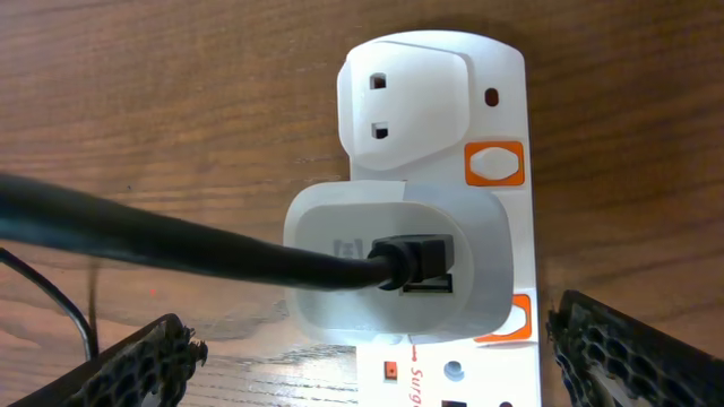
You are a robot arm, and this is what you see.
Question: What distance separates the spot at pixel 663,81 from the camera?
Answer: roughly 5.4 in

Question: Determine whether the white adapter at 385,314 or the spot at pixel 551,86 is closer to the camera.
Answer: the white adapter at 385,314

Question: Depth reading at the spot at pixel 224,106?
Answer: roughly 7.3 in

